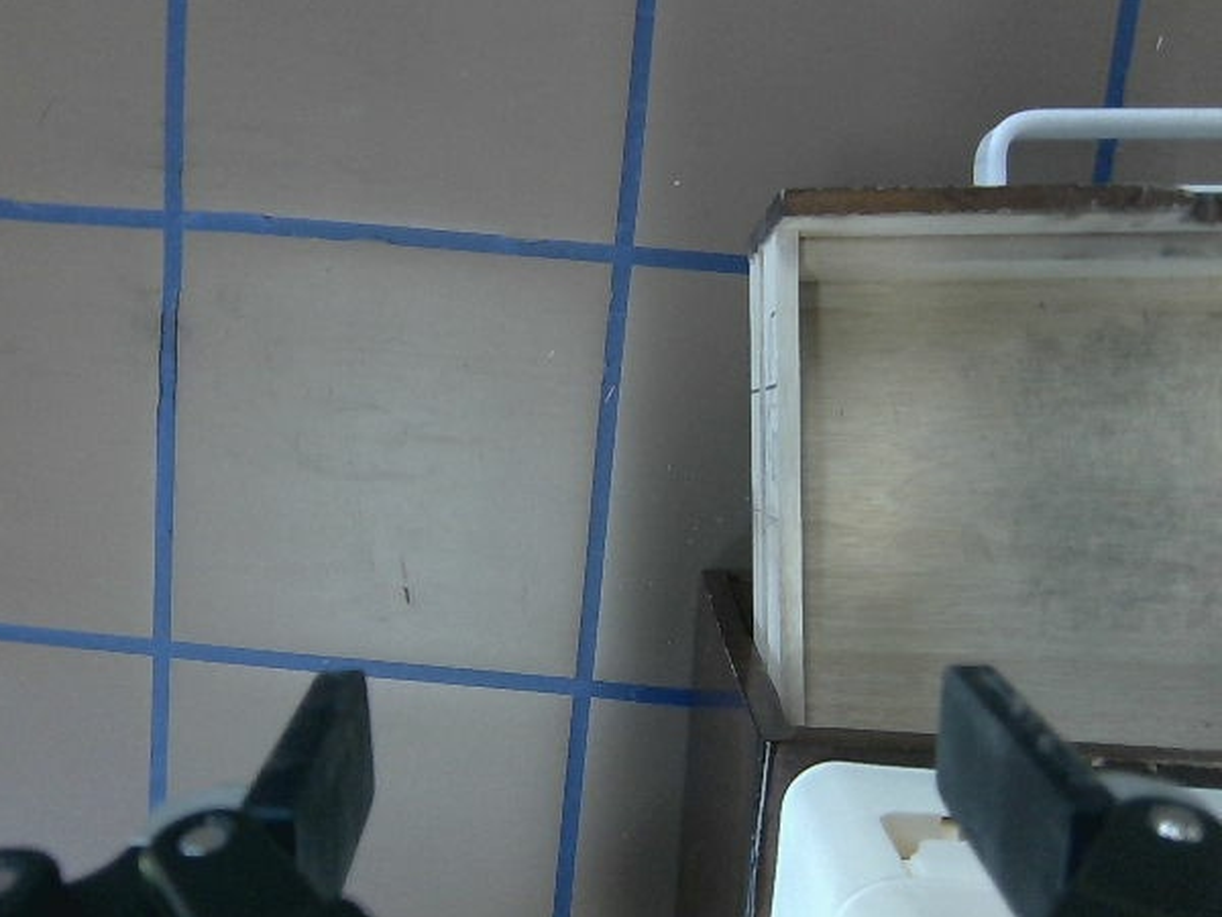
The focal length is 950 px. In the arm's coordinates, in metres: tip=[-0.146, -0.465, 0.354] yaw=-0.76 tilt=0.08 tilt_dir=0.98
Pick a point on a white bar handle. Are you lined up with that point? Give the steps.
White bar handle: pixel (1039, 123)
Where the gripper would land: (633, 434)
Offset right in the picture ≈ 0.149 m
Offset up in the picture ≈ 0.129 m
Picture right, in the arm's axes = (cos(yaw), sin(yaw)) = (cos(-0.76), sin(-0.76)) = (0.725, -0.689)
Picture up, in the arm's axes = (-sin(yaw), cos(yaw)) = (0.689, 0.725)
Move = offset right × picture right + offset up × picture up = 0.149 × (0.725, -0.689) + 0.129 × (0.689, 0.725) = (0.197, -0.009) m
Goal = tip + move = (-0.146, -0.465) + (0.197, -0.009) = (0.051, -0.474) m
Distance to move = √(0.197² + (-0.009)²) = 0.197 m
Lined up (within 0.02 m)? 0.197 ≥ 0.02, so no
